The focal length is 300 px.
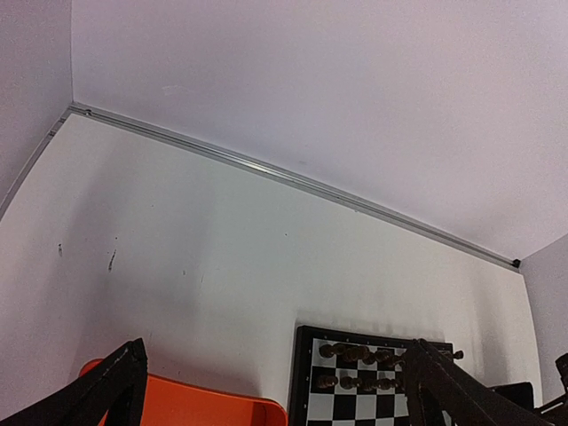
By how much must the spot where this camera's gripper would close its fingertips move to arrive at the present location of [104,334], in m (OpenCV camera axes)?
(-0.171, 0.073, 0.158)

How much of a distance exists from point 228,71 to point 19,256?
0.332 m

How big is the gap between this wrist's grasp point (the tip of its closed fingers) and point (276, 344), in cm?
24.8

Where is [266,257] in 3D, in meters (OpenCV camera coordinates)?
(-0.011, 0.062, 0.375)

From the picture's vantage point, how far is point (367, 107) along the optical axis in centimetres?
37.9

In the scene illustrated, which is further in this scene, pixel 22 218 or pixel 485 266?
pixel 485 266

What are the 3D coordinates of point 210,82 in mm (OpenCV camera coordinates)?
(-85, -165, 366)

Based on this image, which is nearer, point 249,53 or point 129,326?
point 129,326

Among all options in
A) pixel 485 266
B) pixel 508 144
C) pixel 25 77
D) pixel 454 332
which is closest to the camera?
pixel 25 77

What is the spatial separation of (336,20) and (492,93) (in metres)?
0.239

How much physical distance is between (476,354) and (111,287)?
1.953ft

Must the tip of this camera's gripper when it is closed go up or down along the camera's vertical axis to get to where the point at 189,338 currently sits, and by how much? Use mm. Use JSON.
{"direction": "down", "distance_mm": 82}

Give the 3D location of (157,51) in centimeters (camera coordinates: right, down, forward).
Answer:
(-15.0, -19.8, 32.9)

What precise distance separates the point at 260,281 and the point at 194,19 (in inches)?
12.63

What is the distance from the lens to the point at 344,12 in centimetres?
27.8

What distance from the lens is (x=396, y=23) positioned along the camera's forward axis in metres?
0.278

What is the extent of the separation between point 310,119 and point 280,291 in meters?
0.233

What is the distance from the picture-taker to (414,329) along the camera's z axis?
15.96 inches

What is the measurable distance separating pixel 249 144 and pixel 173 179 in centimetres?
13.3

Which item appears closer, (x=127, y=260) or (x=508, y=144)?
(x=127, y=260)

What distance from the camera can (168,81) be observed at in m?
0.364

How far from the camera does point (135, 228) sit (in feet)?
1.065

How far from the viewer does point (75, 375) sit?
0.711 ft

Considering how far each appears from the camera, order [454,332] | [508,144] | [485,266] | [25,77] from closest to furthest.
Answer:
1. [25,77]
2. [508,144]
3. [454,332]
4. [485,266]

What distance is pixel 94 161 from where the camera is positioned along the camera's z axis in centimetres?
34.3

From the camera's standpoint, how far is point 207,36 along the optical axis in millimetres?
313

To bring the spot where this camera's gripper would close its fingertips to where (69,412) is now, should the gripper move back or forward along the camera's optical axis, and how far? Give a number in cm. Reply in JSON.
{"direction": "back", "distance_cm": 4.4}
